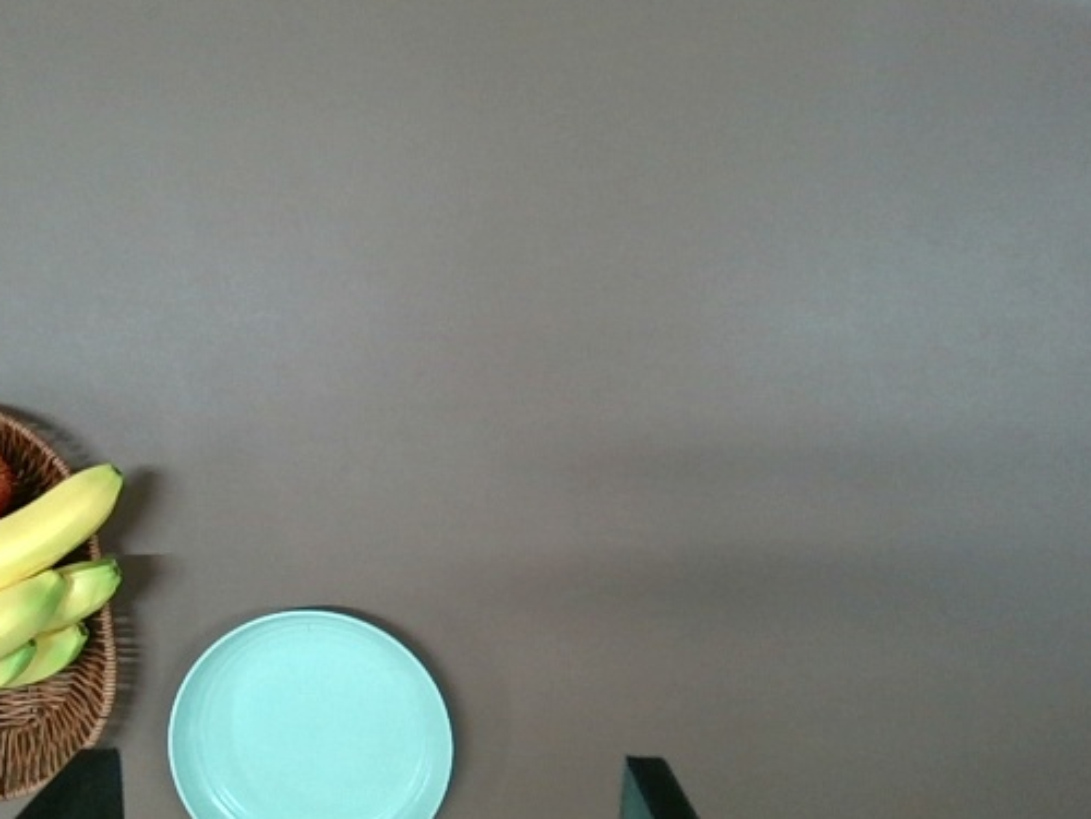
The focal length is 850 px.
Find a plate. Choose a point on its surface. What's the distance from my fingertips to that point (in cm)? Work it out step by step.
Where the fingertips would meet: at (375, 803), depth ~ 16.4 cm
Plate: at (313, 745), depth ~ 60.9 cm
Forward = object depth - fingertip depth = 60.9 - 16.4 = 44.5 cm
Right of the fingertips ~ -7.3 cm
Down from the fingertips ~ 12.7 cm
Total distance = sqrt(forward**2 + right**2 + down**2) = sqrt(44.5**2 + (-7.3)**2 + 12.7**2) = 46.8 cm
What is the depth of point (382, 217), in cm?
56.7
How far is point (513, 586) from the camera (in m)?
0.597
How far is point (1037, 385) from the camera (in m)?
0.574
